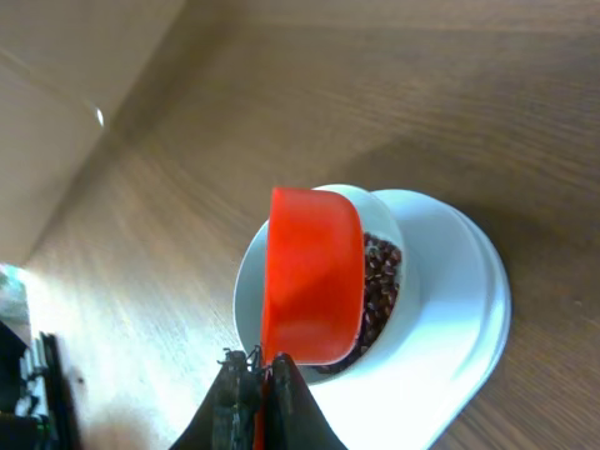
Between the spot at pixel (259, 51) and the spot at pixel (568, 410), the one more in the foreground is the spot at pixel (568, 410).
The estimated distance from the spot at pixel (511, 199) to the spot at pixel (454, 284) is 8.2 centimetres.
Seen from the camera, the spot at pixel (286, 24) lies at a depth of 55.0 centimetres.
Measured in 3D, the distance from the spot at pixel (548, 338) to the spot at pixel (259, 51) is 49.5 centimetres.
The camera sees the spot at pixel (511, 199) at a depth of 27.2 centimetres.
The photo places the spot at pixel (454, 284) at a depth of 23.2 centimetres.
